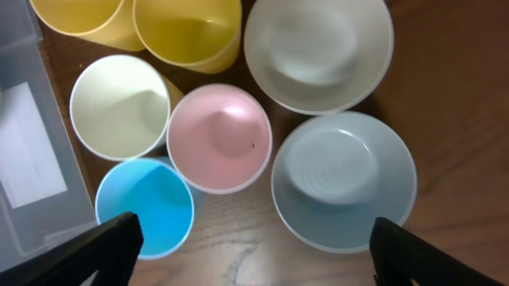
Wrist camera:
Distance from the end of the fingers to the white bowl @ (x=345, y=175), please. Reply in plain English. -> Straight-line range from the fingertips to the white bowl @ (x=345, y=175): 18.6 cm.
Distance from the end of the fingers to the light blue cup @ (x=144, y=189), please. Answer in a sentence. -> The distance from the fingertips to the light blue cup @ (x=144, y=189) is 18.4 cm.
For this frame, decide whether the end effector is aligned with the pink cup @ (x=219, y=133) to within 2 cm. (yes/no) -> no
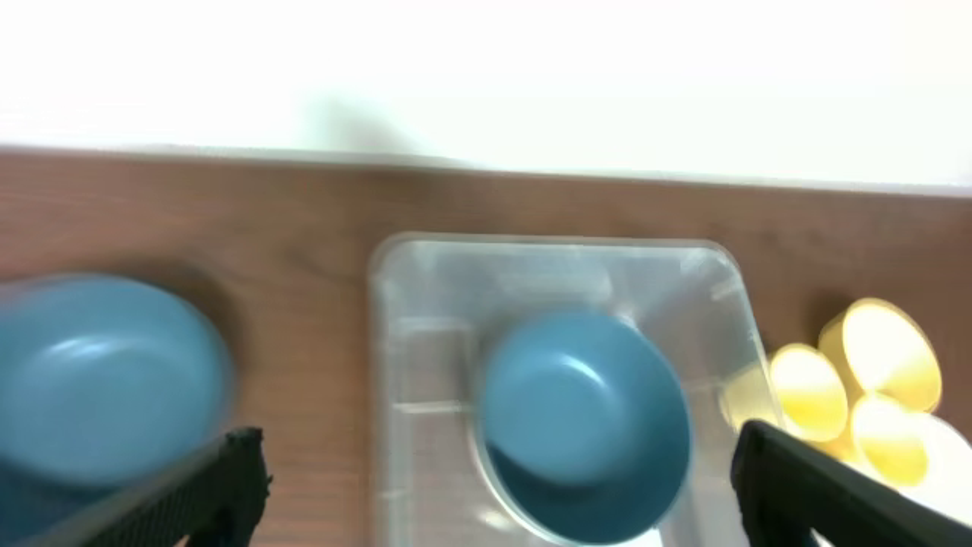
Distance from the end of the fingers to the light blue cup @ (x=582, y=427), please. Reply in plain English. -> Straight-line range from the fingertips to the light blue cup @ (x=582, y=427): 34.9 cm.
